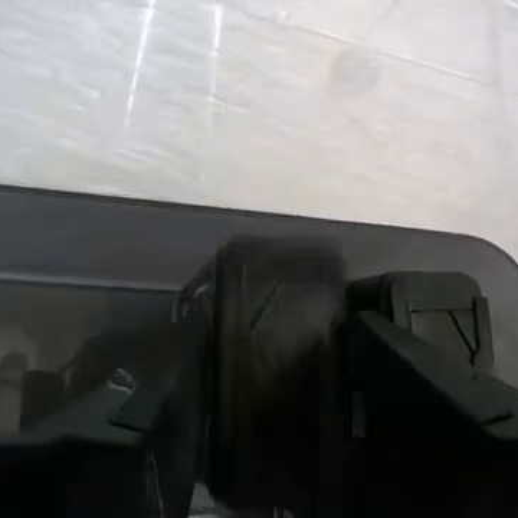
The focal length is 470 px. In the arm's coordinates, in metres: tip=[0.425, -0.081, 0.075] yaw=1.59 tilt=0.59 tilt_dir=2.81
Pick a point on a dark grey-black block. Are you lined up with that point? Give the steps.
Dark grey-black block: at (271, 340)
Where the gripper would land: (291, 337)
Offset right in the image ≈ -0.010 m
Offset up in the image ≈ -0.001 m
Image right, in the arm's axes = (cos(yaw), sin(yaw)) = (cos(1.59), sin(1.59)) = (-0.019, 1.000)
Image up, in the arm's axes = (-sin(yaw), cos(yaw)) = (-1.000, -0.019)
Move = offset right × image right + offset up × image up = -0.010 × (-0.019, 1.000) + (-0.001) × (-1.000, -0.019) = (0.001, -0.010) m
Target = tip + move = (0.425, -0.081) + (0.001, -0.010) = (0.426, -0.091) m
Length of the move = √(0.001² + (-0.010)²) = 0.010 m
Lined up (within 0.02 m)? 0.010 < 0.02, so yes
